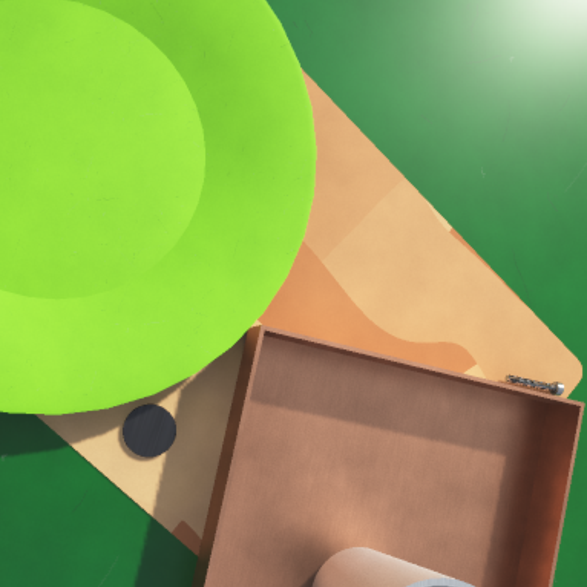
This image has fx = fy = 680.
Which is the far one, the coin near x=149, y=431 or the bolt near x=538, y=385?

The bolt is further.

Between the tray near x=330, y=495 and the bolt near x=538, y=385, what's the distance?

I get 0.128 meters.

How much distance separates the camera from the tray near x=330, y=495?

About 0.332 meters from the camera.

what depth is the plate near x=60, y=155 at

The depth is 0.314 meters.

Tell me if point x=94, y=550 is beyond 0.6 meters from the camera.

No

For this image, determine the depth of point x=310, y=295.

Estimated at 0.343 meters.

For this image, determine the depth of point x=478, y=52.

0.383 meters.

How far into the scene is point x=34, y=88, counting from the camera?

Estimated at 0.314 meters.

